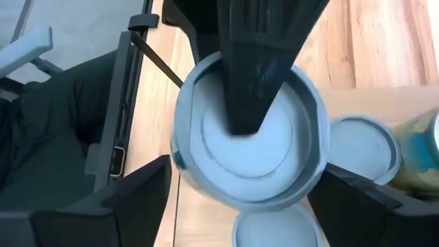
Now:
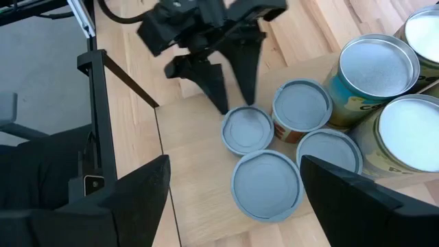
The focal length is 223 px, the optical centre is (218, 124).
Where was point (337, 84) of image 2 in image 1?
[418, 145]
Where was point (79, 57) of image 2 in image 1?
[132, 17]
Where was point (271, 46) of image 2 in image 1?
[343, 54]
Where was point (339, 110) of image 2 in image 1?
[408, 174]
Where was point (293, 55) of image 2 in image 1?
[368, 72]
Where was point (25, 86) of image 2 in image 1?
[93, 27]
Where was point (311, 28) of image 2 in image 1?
[406, 43]
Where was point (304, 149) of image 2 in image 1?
hidden
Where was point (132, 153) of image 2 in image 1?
[155, 132]
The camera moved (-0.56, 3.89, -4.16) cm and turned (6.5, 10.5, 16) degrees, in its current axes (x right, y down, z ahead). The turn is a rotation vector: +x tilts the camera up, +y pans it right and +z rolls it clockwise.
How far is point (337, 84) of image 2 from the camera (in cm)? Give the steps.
Match in image 1: (418, 145)
Lens distortion: small
Corrected for the turn = (418, 145) rotated by (-6.5, -10.5, -16) degrees = (356, 122)
Parallax in y = 122 - 84 = 38 px
Pixels from centre = 122 - 124 = -2 px
Depth = (focal length · move down - pixels from centre · move ahead) / parallax = (223 · 3.89 - (-2) · (-4.16)) / 38 = (867.47 - 8.32) / 38 = 859.15 / 38 = 22.6 cm
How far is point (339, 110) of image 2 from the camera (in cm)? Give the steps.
Match in image 1: (408, 174)
Lens distortion: small
Corrected for the turn = (408, 174) rotated by (-6.5, -10.5, -16) degrees = (358, 149)
Parallax in y = 149 - 110 = 39 px
Pixels from centre = 149 - 124 = 25 px
Depth = (focal length · move down - pixels from centre · move ahead) / parallax = (223 · 3.89 - 25 · (-4.16)) / 39 = (867.47 - (-104)) / 39 = 971.47 / 39 = 24.9 cm
